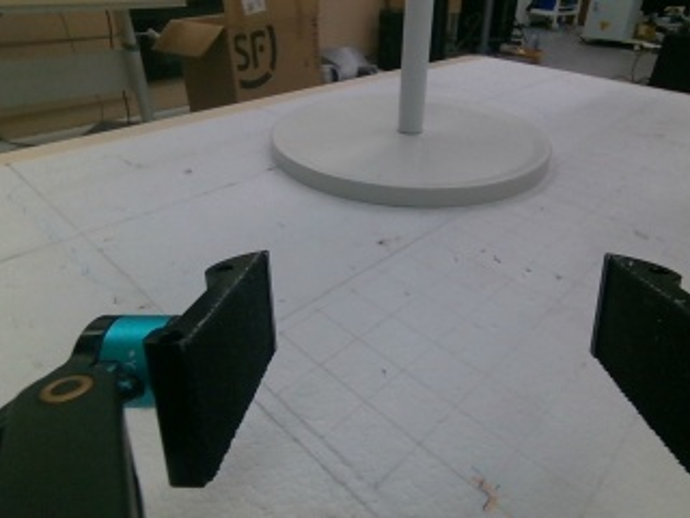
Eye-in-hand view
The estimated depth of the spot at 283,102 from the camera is 46.0 centimeters.
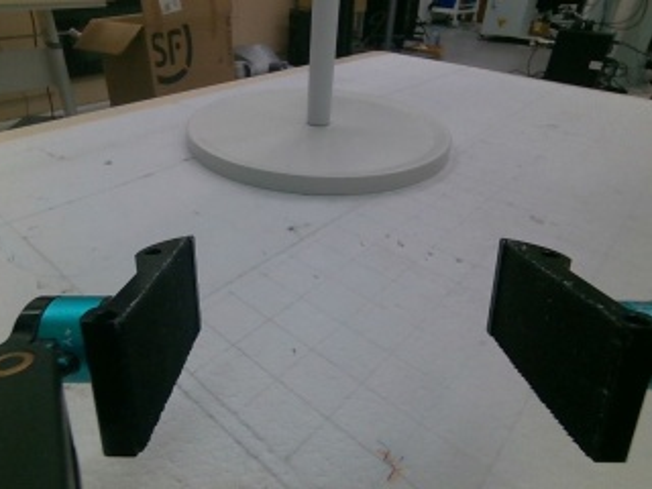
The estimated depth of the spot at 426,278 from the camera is 21.5 centimeters.
